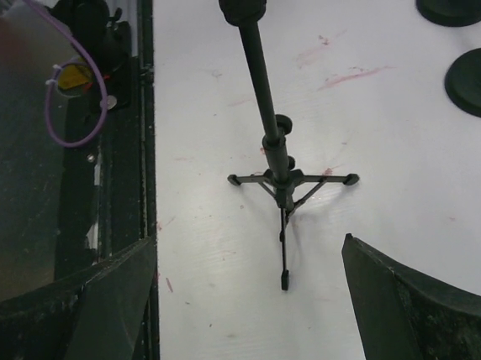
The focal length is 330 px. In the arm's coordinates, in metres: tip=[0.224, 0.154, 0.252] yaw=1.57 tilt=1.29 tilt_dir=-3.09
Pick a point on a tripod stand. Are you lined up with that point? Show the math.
Tripod stand: pixel (244, 13)
Where the gripper would land if lowered straight down: (292, 307)
Gap right in the image ≈ 0.006 m (measured parallel to the ground, though from here the point appears left of the landing spot)
Gap up in the image ≈ 0.100 m
Image right, in the arm's axes = (cos(yaw), sin(yaw)) = (cos(1.57), sin(1.57)) = (0.001, 1.000)
Image up, in the arm's axes = (-sin(yaw), cos(yaw)) = (-1.000, 0.001)
Move = gap right × image right + gap up × image up = 0.006 × (0.001, 1.000) + 0.100 × (-1.000, 0.001) = (-0.100, 0.006) m
Goal = tip + move = (0.224, 0.154) + (-0.100, 0.006) = (0.124, 0.160) m
Length of the move = √((-0.100)² + 0.006²) = 0.100 m
Lined up (within 0.02 m)? 0.100 ≥ 0.02, so no
